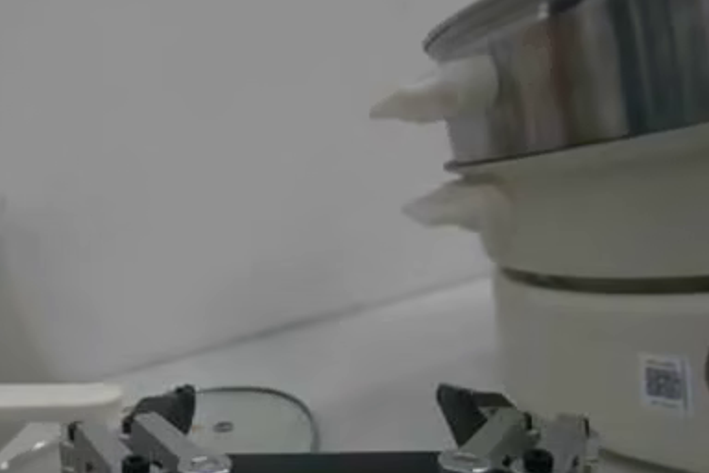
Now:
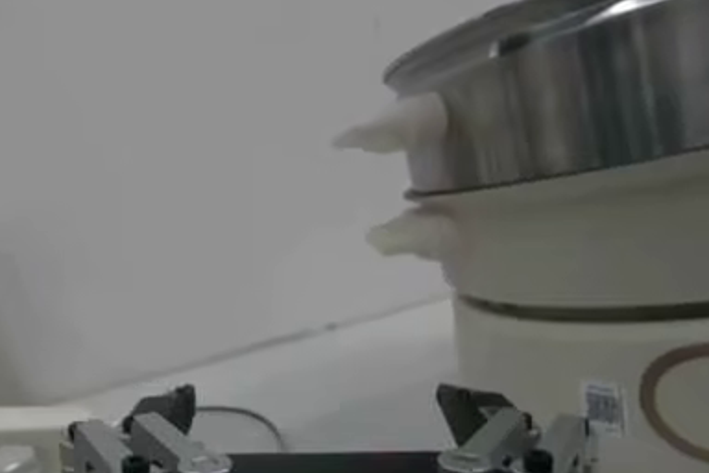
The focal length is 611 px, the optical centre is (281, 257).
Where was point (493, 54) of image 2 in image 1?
[543, 14]
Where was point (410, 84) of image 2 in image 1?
[453, 49]
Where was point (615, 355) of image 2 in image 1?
[672, 328]
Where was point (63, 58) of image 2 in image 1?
[85, 34]
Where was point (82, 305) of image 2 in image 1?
[105, 285]
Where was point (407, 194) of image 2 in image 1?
[448, 166]
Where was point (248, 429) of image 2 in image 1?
[280, 412]
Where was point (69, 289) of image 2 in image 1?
[92, 268]
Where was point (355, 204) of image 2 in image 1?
[380, 182]
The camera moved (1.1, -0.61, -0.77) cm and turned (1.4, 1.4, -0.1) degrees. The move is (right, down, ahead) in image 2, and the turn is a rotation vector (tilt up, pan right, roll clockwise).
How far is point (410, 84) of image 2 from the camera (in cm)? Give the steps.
In image 1: (453, 49)
Lens distortion: small
Without the rotation = (453, 49) rotated by (-1.4, -1.4, 0.1) degrees = (436, 67)
Disparity in x = 436 − 410 = 26 px
Pixels from centre = 436 − 281 = 155 px
Depth = (focal length × move right − pixels from centre × move ahead) ÷ disparity = (611 × 1.1 − 155 × (-0.77)) ÷ 26 = (672.1 − (-119.35)) ÷ 26 = 791.45 ÷ 26 = 30.4 cm
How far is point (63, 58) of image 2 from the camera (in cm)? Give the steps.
In image 1: (85, 34)
Lens distortion: small
Without the rotation = (85, 34) rotated by (-1.4, -1.4, 0.1) degrees = (71, 49)
Disparity in y = 49 − 58 = -9 px, too small to triangulate
Depth by eye ≈ 66.5 cm
